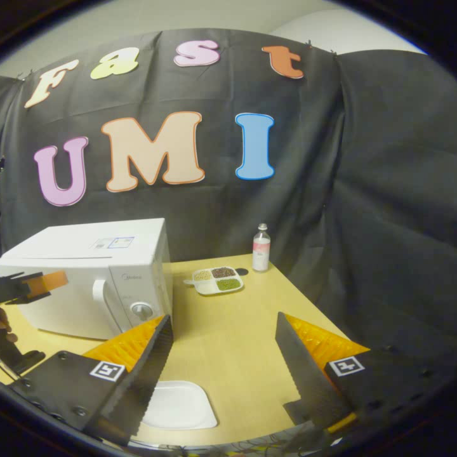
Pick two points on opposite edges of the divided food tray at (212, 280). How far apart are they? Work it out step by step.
Physical size: about 17.9 cm
Endpoints: (187, 284), (240, 277)
Apparent size = sqrt((240 - 187)^2 + (284 - 277)^2) = 53 px
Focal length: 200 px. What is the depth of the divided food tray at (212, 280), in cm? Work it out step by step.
Depth = focal length * physical size / apparent size = 200 * 17.9 / 53 = 67.5 cm
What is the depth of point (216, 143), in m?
0.681
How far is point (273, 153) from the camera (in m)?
0.730
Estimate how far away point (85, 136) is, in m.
0.555
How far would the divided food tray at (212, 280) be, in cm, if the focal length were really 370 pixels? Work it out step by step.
Depth = focal length * physical size / apparent size = 370 * 17.9 / 53 = 125.0 cm
